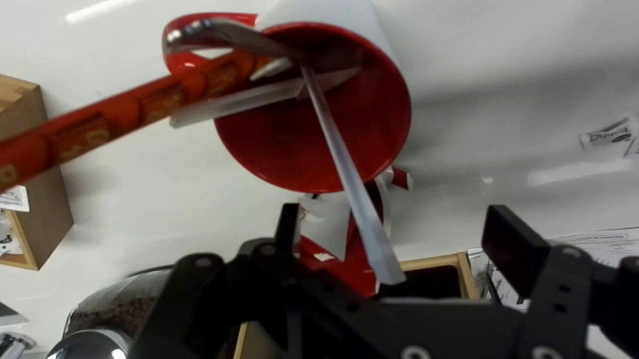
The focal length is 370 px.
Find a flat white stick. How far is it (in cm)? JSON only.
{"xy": [234, 104], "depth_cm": 15.3}
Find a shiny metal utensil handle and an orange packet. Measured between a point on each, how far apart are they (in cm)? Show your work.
Shiny metal utensil handle: pixel (224, 34), depth ≈ 11.2 cm
Orange packet: pixel (114, 116), depth ≈ 10.7 cm
Gap in the image plane ≈ 4.1 cm
Depth gap = 11.2 − 10.7 = 0.5 cm
Total distance = √(gap in the image plane² + depth gap²) = √(4.1² + 0.5²) = 4.1 cm
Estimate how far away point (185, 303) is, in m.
0.092
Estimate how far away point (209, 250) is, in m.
0.419
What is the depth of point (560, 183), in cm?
32.4
